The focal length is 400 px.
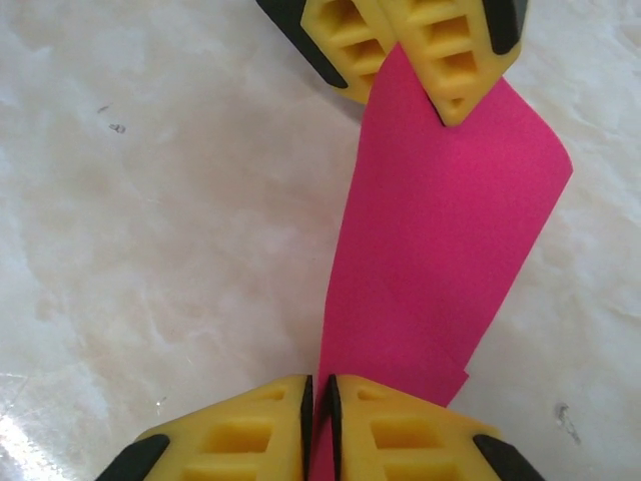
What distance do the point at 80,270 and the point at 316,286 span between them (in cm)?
7.4

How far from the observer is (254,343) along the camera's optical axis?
0.121 metres

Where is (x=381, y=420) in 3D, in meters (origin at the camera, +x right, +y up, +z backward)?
(0.011, -0.031, -0.069)

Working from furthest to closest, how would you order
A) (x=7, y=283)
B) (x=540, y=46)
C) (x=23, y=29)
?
(x=540, y=46) → (x=23, y=29) → (x=7, y=283)

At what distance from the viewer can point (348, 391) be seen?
79 mm

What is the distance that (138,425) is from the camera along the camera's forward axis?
0.359ft

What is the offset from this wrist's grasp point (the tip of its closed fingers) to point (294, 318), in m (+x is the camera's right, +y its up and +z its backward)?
(-0.009, 0.012, -0.032)

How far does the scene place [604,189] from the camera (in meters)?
0.157

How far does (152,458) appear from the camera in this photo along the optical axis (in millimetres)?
58

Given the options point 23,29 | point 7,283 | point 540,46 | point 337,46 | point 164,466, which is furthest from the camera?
point 540,46

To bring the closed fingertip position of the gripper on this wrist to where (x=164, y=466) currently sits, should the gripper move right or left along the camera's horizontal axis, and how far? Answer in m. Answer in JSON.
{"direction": "left", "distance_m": 0.023}

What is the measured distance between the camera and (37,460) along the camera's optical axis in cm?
10.4

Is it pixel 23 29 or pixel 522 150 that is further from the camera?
pixel 23 29

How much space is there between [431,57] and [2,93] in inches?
5.78

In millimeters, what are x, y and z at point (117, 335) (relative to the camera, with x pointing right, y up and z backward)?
(-61, -27, -117)

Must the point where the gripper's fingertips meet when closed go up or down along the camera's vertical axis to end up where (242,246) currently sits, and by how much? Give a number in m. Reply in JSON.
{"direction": "up", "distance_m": 0.035}

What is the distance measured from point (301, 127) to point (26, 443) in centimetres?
12.9

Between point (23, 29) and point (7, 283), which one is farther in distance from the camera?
point (23, 29)

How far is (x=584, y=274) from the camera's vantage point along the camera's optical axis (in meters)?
0.143

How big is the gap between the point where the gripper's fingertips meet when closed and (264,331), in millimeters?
35

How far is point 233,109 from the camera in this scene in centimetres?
14.8

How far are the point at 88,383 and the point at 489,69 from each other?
13.6cm

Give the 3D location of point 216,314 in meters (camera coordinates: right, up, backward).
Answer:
(-0.032, -0.022, -0.122)

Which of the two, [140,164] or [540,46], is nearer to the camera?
[140,164]

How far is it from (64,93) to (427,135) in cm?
12.9

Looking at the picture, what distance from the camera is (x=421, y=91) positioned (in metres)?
0.108

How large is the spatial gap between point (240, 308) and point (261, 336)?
11 mm
